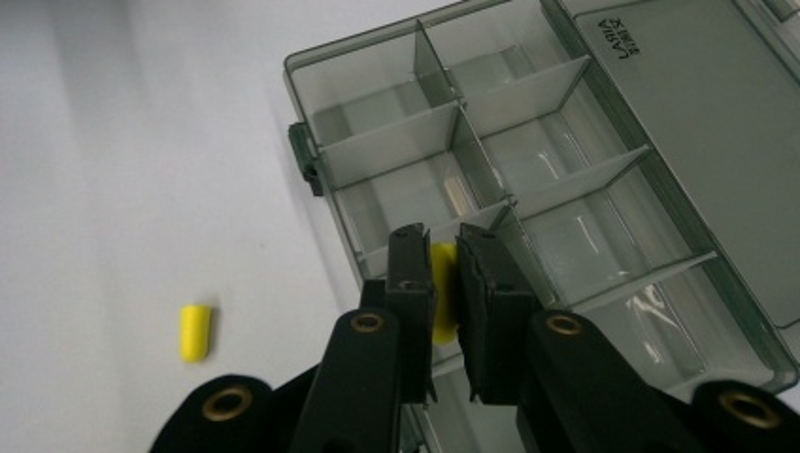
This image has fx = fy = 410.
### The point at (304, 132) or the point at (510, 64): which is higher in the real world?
It's the point at (304, 132).

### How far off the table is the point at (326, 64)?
It's 0.034 meters up.

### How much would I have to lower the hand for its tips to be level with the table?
The drop is 0.082 meters.

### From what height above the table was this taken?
It's 0.192 meters up.

